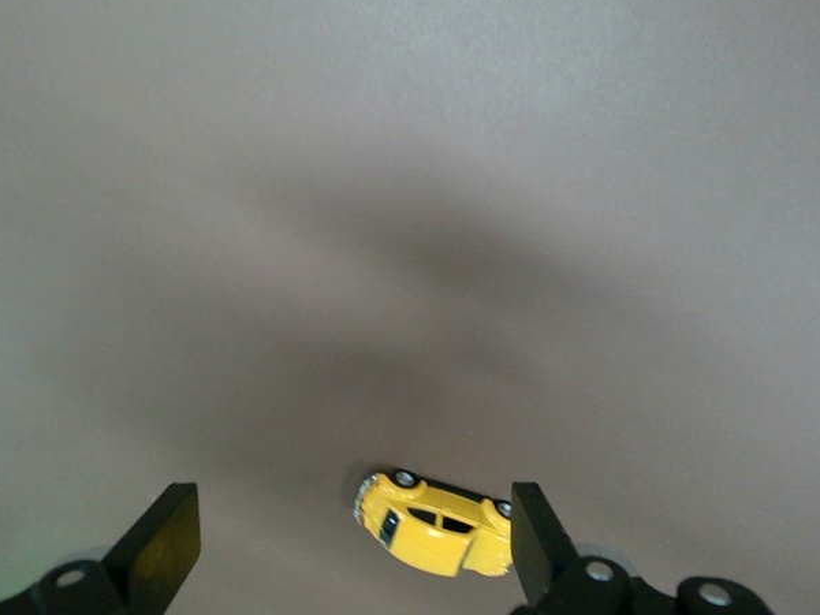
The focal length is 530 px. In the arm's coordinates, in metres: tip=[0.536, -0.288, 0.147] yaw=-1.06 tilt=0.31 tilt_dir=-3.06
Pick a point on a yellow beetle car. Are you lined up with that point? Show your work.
Yellow beetle car: pixel (438, 526)
Where the gripper would land: (405, 306)
Error right in the picture ≈ 0.023 m
Error up in the picture ≈ -0.130 m
Picture right, in the arm's axes = (cos(yaw), sin(yaw)) = (cos(-1.06), sin(-1.06)) = (0.489, -0.872)
Picture up, in the arm's axes = (-sin(yaw), cos(yaw)) = (0.872, 0.489)
Move = error right * picture right + error up * picture up = 0.023 * (0.489, -0.872) + (-0.130) * (0.872, 0.489) = (-0.102, -0.084) m
Target = tip + move = (0.536, -0.288) + (-0.102, -0.084) = (0.434, -0.372) m
Length of the move = sqrt((-0.102)^2 + (-0.084)^2) = 0.132 m
Lined up (within 0.02 m)? 0.132 >= 0.02, so no
